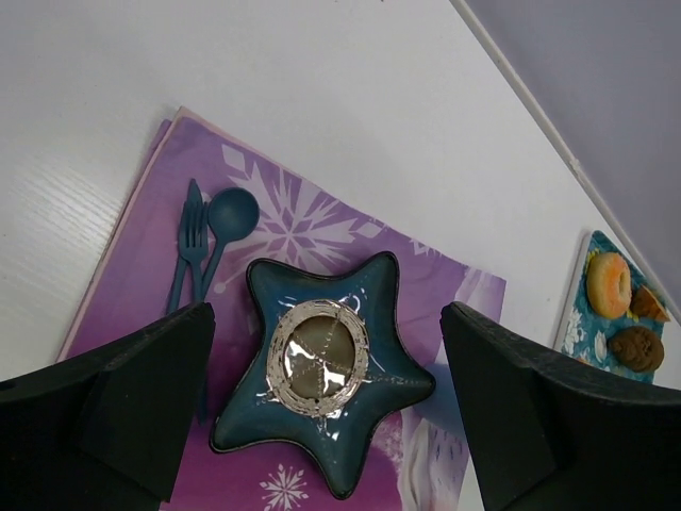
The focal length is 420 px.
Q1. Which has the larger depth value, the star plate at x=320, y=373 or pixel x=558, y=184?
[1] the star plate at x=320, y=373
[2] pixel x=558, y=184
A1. [2] pixel x=558, y=184

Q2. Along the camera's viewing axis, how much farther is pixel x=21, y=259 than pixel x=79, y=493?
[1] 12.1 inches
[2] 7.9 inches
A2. [2] 7.9 inches

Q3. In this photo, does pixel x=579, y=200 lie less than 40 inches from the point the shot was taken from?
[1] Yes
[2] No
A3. [1] Yes

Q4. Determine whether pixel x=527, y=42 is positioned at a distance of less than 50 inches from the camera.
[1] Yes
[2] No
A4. [1] Yes

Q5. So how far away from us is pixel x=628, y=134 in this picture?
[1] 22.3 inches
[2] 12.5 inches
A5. [1] 22.3 inches

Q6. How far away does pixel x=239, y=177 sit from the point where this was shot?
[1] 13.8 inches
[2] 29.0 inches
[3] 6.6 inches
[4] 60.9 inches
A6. [1] 13.8 inches

